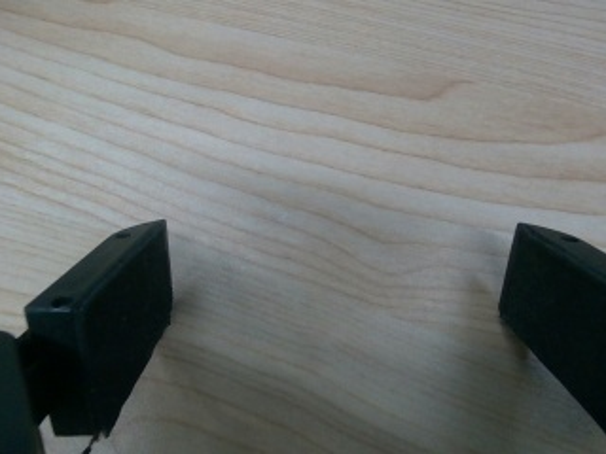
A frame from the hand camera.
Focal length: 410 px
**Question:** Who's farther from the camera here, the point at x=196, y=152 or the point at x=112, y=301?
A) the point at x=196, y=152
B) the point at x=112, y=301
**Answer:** A) the point at x=196, y=152

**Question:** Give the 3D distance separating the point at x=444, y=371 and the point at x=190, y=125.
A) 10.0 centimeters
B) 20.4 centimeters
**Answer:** A) 10.0 centimeters

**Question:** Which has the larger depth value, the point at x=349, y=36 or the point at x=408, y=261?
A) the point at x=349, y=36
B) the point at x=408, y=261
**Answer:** A) the point at x=349, y=36

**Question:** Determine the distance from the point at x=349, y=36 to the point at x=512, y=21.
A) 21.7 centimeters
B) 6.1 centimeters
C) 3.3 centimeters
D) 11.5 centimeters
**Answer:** B) 6.1 centimeters

